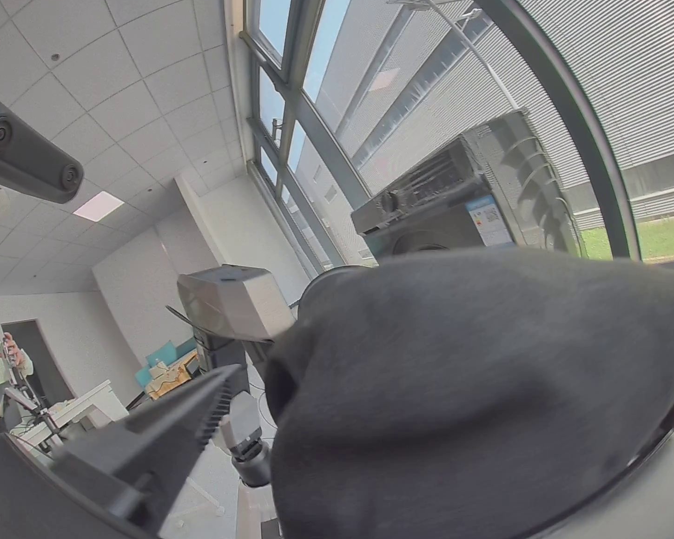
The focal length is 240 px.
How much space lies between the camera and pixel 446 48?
65.8cm

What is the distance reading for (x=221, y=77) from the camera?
2.023 metres

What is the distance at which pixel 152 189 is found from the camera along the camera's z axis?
10.326 ft

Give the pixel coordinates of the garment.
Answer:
[486,391]

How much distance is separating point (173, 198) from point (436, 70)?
4613 millimetres

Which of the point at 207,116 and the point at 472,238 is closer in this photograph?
the point at 472,238

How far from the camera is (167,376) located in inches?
115.29

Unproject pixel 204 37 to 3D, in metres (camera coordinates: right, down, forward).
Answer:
(-1.219, -2.060, 1.411)

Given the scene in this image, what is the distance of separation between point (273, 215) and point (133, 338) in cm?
386.8

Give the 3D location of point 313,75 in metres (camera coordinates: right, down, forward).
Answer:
(-0.177, -1.458, 1.482)

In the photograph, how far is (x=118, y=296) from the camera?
12.796 feet

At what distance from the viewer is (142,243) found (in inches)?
160.47

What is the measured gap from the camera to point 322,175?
7.816ft

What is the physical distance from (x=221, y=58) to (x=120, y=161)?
176.5cm

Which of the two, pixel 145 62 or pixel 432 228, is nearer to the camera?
pixel 432 228

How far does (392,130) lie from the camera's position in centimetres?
121.4

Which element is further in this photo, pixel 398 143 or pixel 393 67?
pixel 398 143

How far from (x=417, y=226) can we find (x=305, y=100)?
1752 millimetres
